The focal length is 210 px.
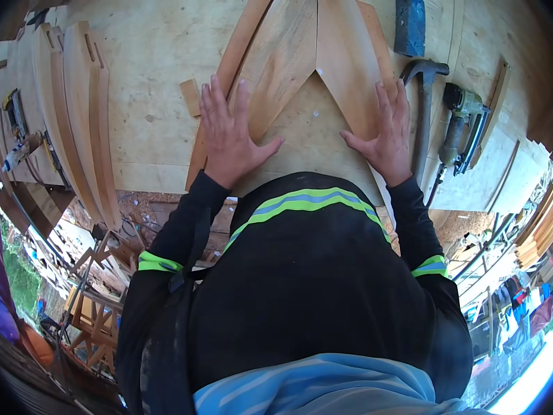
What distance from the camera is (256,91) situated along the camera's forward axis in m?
0.313

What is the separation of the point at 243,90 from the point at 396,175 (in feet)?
0.940

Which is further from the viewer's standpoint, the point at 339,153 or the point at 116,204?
the point at 116,204

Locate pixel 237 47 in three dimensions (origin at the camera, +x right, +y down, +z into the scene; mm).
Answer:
(-65, -262, 273)

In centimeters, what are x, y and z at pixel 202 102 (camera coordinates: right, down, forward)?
(-12.7, -17.8, 31.5)

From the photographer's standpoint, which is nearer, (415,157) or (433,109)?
(433,109)

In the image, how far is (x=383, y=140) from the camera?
0.998 feet

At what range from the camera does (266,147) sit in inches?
13.87

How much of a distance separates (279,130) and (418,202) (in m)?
0.300

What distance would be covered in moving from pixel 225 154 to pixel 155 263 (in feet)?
0.722

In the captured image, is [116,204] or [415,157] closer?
[415,157]

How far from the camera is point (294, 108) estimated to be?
1.208ft

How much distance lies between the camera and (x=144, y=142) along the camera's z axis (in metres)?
0.412

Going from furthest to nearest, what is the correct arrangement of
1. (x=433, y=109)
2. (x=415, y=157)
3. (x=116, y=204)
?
(x=116, y=204) > (x=415, y=157) > (x=433, y=109)

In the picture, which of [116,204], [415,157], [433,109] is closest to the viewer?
[433,109]

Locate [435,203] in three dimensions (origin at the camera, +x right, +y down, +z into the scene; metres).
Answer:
(0.464, -0.008, 0.493)

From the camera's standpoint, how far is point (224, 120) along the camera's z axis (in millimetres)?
310

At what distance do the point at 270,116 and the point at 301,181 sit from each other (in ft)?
0.413

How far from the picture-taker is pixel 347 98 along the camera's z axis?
31.7cm

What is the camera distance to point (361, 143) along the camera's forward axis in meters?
0.334

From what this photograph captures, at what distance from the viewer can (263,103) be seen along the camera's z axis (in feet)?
1.073

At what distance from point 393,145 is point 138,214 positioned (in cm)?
207.0

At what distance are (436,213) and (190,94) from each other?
7.597 ft
